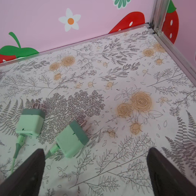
(1) How far is it from the fingertips to the green plug @ (72, 140), in m? Answer in JSON.
Solution: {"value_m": 0.134}
